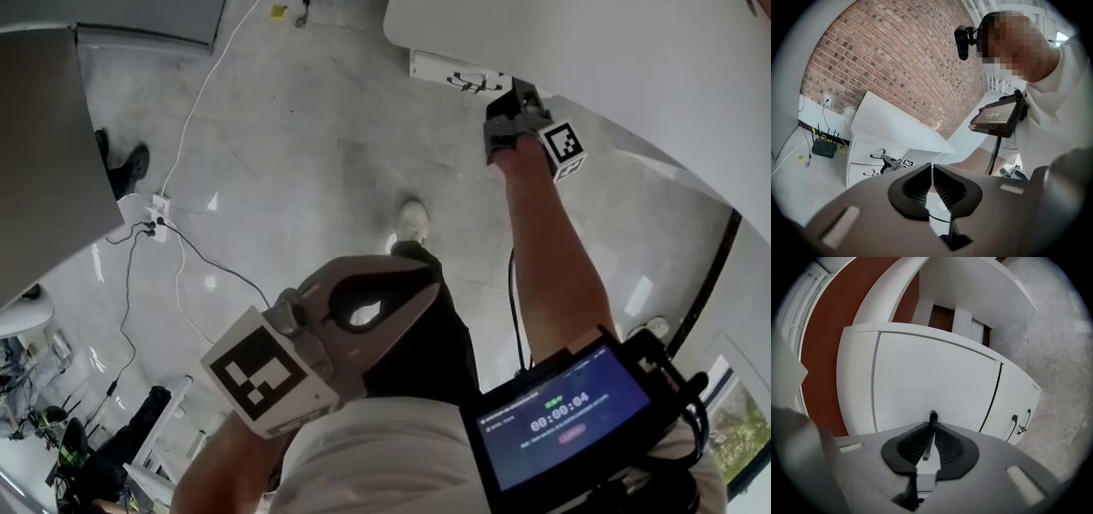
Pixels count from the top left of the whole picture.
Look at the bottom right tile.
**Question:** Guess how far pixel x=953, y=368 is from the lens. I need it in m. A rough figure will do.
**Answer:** About 0.10m.

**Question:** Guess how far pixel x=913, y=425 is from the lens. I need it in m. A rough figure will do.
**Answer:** About 0.09m.

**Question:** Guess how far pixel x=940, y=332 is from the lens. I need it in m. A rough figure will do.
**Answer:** About 0.09m.

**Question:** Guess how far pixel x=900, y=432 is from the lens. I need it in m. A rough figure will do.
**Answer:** About 0.07m.

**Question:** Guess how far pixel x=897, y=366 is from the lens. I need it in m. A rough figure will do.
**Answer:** About 0.09m.

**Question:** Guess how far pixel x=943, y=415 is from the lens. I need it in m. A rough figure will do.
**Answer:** About 0.11m.

